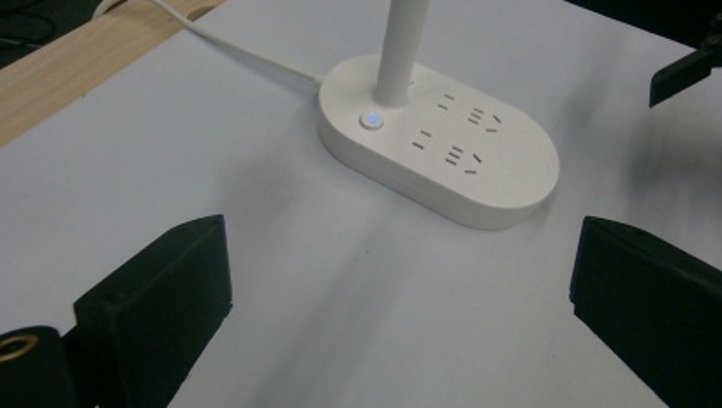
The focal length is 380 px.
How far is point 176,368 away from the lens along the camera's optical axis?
0.071 m

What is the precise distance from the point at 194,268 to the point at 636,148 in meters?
0.364

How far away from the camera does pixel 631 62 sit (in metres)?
0.381

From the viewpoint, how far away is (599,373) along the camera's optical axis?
218 millimetres

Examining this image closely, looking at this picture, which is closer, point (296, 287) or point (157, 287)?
point (157, 287)

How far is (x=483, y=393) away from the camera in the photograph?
20.7 centimetres

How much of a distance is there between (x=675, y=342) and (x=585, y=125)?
307 millimetres

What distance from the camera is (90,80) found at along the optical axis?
1.077ft

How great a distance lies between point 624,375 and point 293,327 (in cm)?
19.3

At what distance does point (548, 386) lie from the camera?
0.212m

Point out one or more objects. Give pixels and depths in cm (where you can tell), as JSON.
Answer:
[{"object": "small button", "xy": [370, 120], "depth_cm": 26.1}, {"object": "white cord", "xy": [221, 43]}]

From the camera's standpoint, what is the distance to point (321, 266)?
9.34 inches

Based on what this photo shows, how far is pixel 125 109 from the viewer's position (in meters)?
0.288

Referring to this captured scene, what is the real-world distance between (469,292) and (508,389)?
0.057 meters

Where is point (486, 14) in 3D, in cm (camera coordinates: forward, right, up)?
(40.0, 13.3, 20.0)

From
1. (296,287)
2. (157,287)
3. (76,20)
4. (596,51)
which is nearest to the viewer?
(157,287)

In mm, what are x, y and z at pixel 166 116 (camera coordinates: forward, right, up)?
(287, -147, 66)

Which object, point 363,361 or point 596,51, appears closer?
point 363,361
